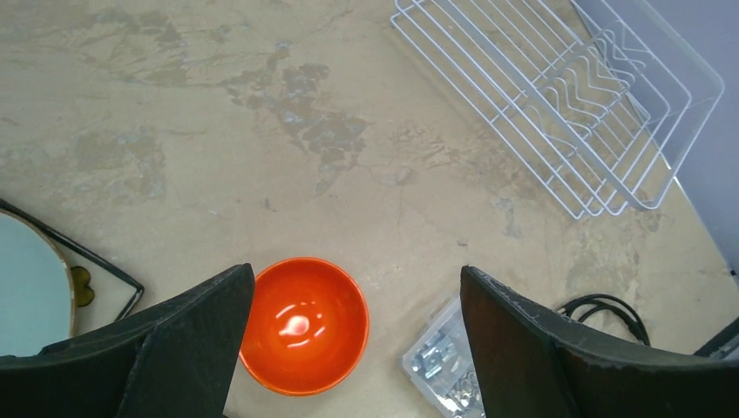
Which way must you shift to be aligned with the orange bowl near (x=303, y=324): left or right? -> left
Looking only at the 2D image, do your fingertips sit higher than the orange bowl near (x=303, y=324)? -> yes
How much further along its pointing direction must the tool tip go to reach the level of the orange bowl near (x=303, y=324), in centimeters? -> 7.1
